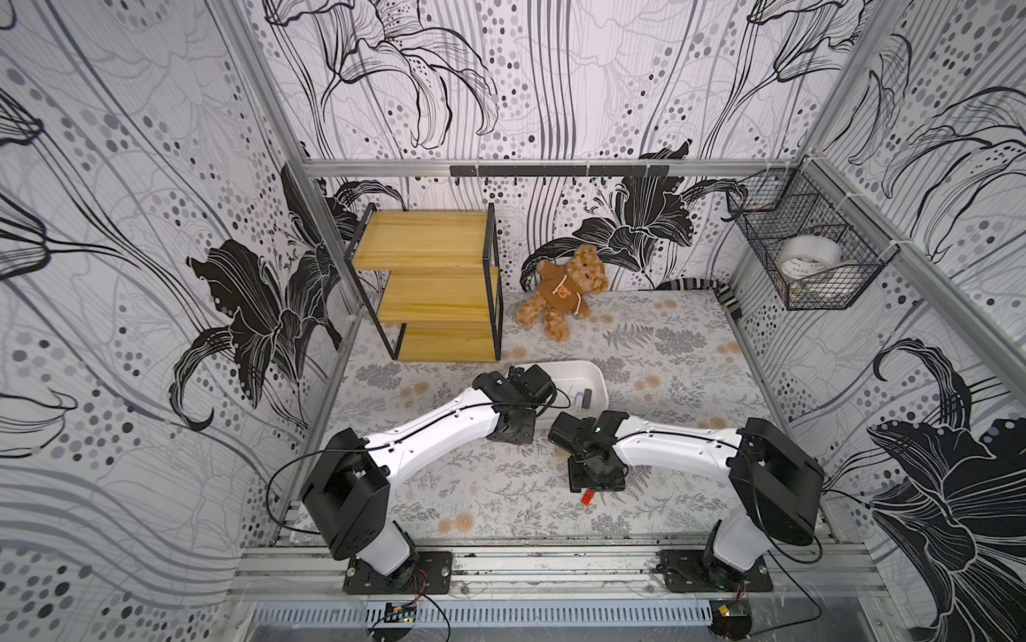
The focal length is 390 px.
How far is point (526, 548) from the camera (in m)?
0.783
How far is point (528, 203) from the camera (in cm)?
104.1
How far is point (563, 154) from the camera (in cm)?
93.8
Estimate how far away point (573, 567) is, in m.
0.764
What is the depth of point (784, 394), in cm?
102.1
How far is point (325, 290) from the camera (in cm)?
111.2
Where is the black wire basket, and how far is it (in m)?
(799, 221), 0.917 m
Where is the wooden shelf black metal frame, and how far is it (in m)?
(434, 291), 1.015 m
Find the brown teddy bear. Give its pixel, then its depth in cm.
(563, 289), 112.0 cm
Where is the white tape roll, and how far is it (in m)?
(797, 258), 0.792 m
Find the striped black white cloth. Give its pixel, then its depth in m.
(724, 292), 1.233 m
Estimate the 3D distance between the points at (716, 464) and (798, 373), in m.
0.675
